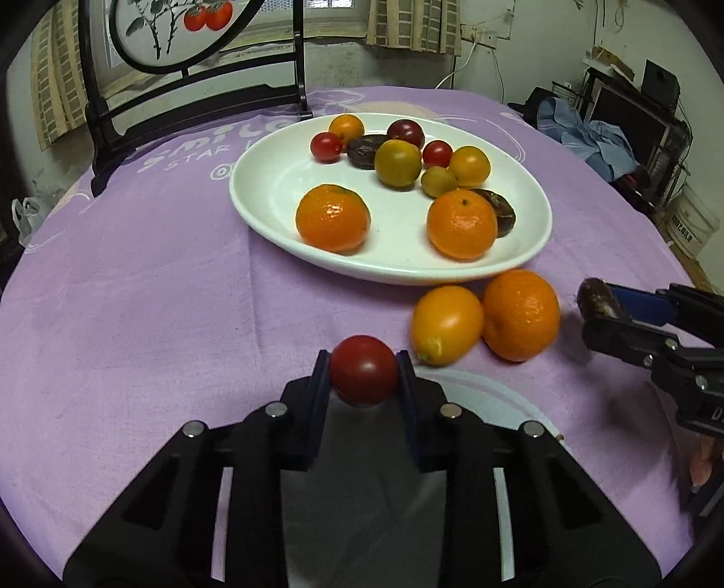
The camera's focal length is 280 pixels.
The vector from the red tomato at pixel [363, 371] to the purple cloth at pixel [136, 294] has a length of 6.4 inches.
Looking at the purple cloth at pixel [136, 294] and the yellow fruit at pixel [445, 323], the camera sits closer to the yellow fruit.
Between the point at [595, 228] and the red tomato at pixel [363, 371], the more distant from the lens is the point at [595, 228].
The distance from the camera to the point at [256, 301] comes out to 5.8 inches.
